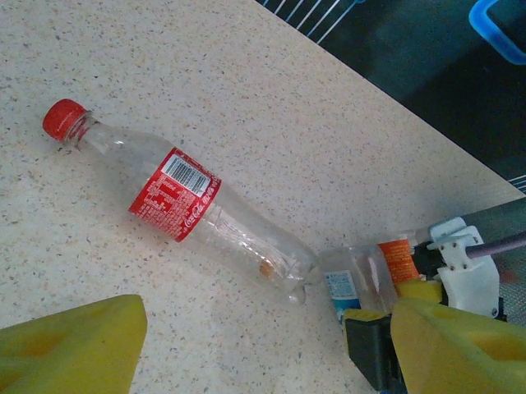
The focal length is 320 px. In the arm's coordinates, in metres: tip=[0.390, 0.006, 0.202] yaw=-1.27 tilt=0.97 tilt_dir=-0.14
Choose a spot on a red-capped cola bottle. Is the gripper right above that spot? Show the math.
Red-capped cola bottle: pixel (176, 197)
Going straight down, the gripper lands at: (139, 317)
Offset right in the picture: about 0.004 m
Offset up in the picture: about 0.079 m
Picture right, in the arm's axes = (cos(yaw), sin(yaw)) = (cos(-1.27), sin(-1.27)) = (0.296, -0.955)
Picture up, in the arm's axes = (-sin(yaw), cos(yaw)) = (0.955, 0.296)
Move = offset right * picture right + offset up * picture up = 0.004 * (0.296, -0.955) + 0.079 * (0.955, 0.296) = (0.077, 0.020) m
New position = tip + move = (0.390, 0.006) + (0.077, 0.020) = (0.467, 0.026) m
Distance to move = sqrt(0.077^2 + 0.020^2) = 0.080 m
Lined up (within 0.02 m)? 0.080 >= 0.02, so no
